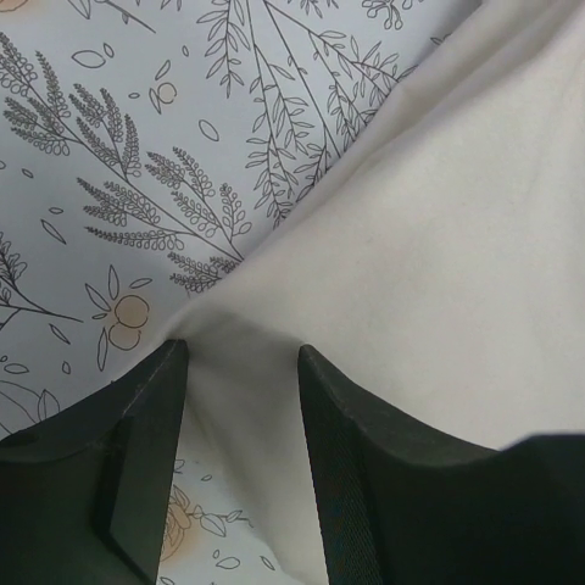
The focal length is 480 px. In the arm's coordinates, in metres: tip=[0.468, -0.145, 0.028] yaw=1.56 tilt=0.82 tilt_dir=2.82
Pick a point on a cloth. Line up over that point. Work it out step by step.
Cloth: pixel (458, 265)
Spot straight below the gripper: (227, 347)
Offset right in the picture ≈ 0.086 m
Offset up in the picture ≈ 0.027 m
Picture right, in the arm's axes = (cos(yaw), sin(yaw)) = (cos(1.56), sin(1.56)) = (0.011, 1.000)
Picture up, in the arm's axes = (-sin(yaw), cos(yaw)) = (-1.000, 0.011)
Move = offset right × picture right + offset up × picture up = 0.086 × (0.011, 1.000) + 0.027 × (-1.000, 0.011) = (-0.026, 0.086) m
Target = tip + move = (0.468, -0.145) + (-0.026, 0.086) = (0.442, -0.059) m
Distance to move = √((-0.026)² + 0.086²) = 0.090 m
Lined up already (within 0.02 m)? 0.090 ≥ 0.02, so no
